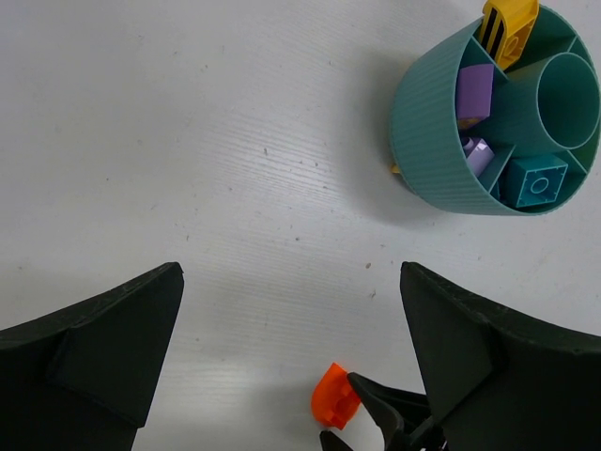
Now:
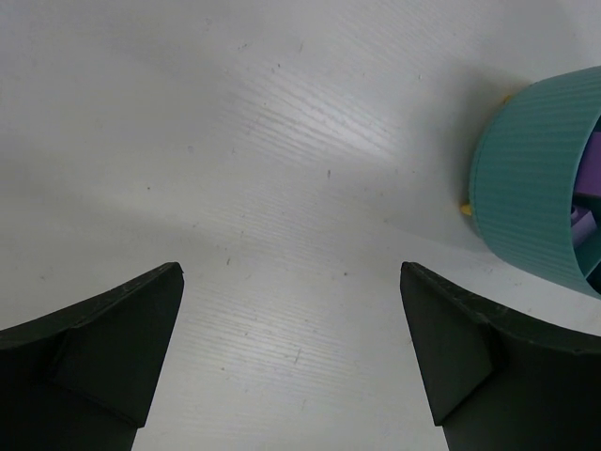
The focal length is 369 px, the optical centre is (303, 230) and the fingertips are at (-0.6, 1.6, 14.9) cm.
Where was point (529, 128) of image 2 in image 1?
[419, 86]
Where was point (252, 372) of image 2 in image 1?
[226, 342]
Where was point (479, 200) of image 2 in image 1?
[402, 160]
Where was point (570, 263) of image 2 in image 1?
[482, 193]
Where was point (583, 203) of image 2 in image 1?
[474, 133]
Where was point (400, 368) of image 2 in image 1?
[368, 323]
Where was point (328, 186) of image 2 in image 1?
[267, 162]
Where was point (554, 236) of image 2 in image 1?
[462, 176]
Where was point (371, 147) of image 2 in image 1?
[299, 125]
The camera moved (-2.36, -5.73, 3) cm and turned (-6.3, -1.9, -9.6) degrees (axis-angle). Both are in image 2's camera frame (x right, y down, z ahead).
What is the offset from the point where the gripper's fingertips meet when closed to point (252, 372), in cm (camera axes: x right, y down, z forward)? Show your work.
In image 1: (226, 342)
Lens distortion: small
Without the rotation = (226, 342) rotated by (6.3, 1.9, 9.6) degrees = (227, 286)
Disparity in y = 286 - 372 = -86 px
Pixels from centre = 286 - 230 = 56 px
Depth = (focal length · move down - pixels from centre · move ahead) / disparity = (369 · (-5.73) - 56 · 3) / (-86) = (-2114.37 - 168) / (-86) = -2282.37 / (-86) = 26.5 cm
Right of the camera = (x - centre x) · depth / focal length = (252 - 303) · 26.5 / 369 = -3.7 cm
Down from the camera = (y - centre y) · depth / focal length = (372 - 230) · 26.5 / 369 = 10.2 cm
From the fingertips = (right, down, depth) - fingertips = (-3.7, 10.2, 26.5) - (-0.6, 1.6, 14.9) = (-3.1, 8.6, 11.6) cm
If I closed now, would that point be between the fingertips? no
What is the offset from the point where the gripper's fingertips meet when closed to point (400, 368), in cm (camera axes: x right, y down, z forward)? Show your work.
In image 1: (368, 323)
Lens distortion: small
Without the rotation = (368, 323) rotated by (6.3, 1.9, 9.6) degrees = (366, 292)
Disparity in y = 292 - 368 = -76 px
Pixels from centre = 292 - 230 = 62 px
Depth = (focal length · move down - pixels from centre · move ahead) / disparity = (369 · (-5.73) - 62 · 3) / (-76) = (-2114.37 - 186) / (-76) = -2300.37 / (-76) = 30.3 cm
Right of the camera ≈ 8.1 cm
Down from the camera ≈ 11.4 cm
From the fingertips = (right, down, depth) - fingertips = (8.1, 11.4, 30.3) - (-0.6, 1.6, 14.9) = (8.7, 9.8, 15.4) cm
If I closed now, would that point be between the fingertips? no
